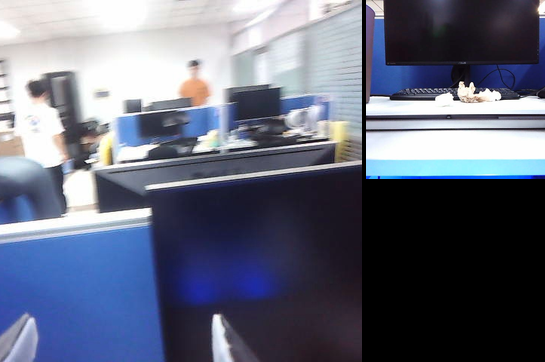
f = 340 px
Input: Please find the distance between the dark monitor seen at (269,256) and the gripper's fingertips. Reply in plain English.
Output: Straight-line range from the fingertips to the dark monitor seen at (269,256): 42.4 centimeters.
